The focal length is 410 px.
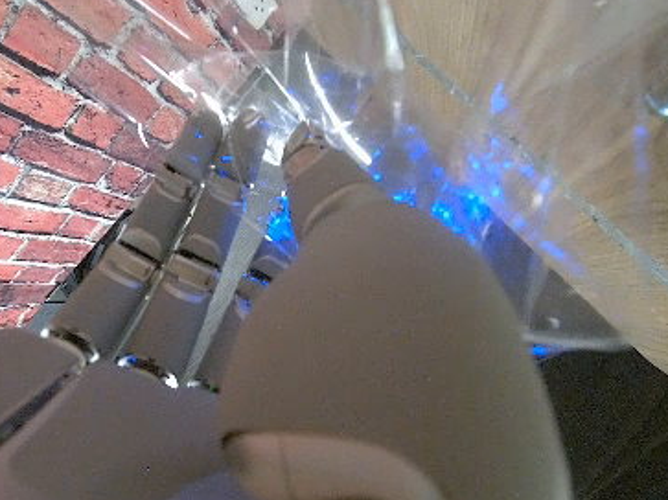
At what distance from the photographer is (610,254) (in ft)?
1.210

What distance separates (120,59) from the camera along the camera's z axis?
1.901ft

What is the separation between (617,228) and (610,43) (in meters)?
0.158

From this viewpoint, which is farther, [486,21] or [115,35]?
[115,35]

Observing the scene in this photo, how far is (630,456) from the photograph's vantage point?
1651 mm

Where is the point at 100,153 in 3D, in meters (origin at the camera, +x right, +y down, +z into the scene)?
(-0.412, -0.160, 0.670)

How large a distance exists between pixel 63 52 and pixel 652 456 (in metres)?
2.024

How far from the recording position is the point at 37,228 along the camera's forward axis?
67.2 cm

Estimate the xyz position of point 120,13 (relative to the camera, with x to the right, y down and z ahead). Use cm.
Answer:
(-29.0, -29.6, 53.6)

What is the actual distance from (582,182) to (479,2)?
13.5 centimetres

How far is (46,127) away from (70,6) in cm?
16.7

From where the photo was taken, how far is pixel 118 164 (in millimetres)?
722

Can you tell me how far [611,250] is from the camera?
0.365 metres

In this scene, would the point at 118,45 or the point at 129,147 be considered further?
the point at 129,147

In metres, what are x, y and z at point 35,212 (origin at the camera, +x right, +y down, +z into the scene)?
(-0.527, -0.066, 0.642)

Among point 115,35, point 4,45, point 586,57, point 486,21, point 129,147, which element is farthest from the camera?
point 129,147

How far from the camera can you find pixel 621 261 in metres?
0.363

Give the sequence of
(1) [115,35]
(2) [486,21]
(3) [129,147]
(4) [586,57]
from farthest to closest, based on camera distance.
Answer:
1. (3) [129,147]
2. (1) [115,35]
3. (2) [486,21]
4. (4) [586,57]

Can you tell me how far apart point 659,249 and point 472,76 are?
15.7 cm

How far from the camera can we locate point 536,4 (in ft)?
0.744

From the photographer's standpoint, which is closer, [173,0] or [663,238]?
[663,238]

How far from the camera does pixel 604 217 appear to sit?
33.5 centimetres

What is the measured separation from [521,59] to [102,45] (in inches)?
20.92
